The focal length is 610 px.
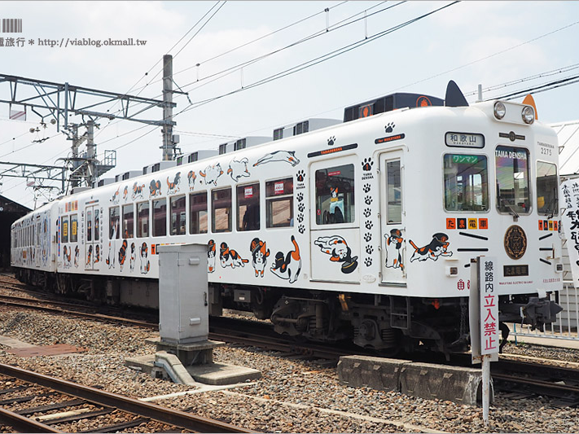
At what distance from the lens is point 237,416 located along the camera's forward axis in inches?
236

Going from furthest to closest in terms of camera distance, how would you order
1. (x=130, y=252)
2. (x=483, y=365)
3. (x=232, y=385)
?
(x=130, y=252)
(x=232, y=385)
(x=483, y=365)

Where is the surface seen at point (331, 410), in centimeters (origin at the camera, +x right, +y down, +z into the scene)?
(42, 197, 620)

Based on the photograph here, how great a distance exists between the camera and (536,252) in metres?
8.34

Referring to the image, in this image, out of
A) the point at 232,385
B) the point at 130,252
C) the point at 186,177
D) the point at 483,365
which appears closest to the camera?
the point at 483,365

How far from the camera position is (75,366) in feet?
29.2

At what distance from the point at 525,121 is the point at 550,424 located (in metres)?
4.23

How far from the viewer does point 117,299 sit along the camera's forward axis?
1740 cm

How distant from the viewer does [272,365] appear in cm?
896

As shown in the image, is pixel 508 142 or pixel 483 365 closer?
pixel 483 365

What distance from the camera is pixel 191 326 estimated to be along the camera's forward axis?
8.59 m

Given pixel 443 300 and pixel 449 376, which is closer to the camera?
pixel 449 376

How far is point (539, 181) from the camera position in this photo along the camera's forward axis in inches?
337

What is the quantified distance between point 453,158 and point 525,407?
10.2 feet

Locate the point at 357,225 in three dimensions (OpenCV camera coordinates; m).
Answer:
(0.94, 0.11, 8.52)

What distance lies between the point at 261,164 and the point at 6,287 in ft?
78.7

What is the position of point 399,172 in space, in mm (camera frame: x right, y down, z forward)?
(1442, -588, 8007)

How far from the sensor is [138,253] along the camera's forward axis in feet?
48.6

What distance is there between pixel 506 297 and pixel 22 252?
89.5 feet

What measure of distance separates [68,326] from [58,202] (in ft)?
29.9

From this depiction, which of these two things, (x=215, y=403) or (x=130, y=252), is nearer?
(x=215, y=403)

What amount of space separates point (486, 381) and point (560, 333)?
625 cm

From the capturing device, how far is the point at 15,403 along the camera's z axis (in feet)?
22.5
